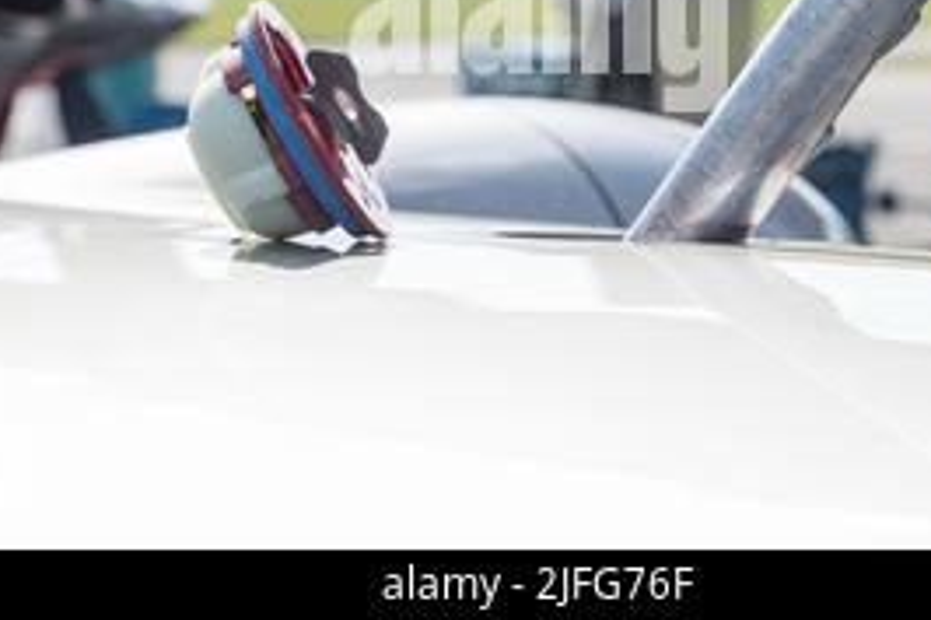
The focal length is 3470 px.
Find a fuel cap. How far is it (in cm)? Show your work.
Position in the image: (288, 134)
Edge pixels: (239, 22), (355, 236)
Size in pixels = √((355 - 239)² + (236 - 22)²) = 243 px
True size ≈ 9.6 cm
Distance from the camera = focal length × true size / size in pixels = 3470 × 9.6 / 243 = 137.1 cm
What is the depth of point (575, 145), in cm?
175.0
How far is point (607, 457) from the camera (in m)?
1.19
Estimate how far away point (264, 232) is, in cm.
137.4
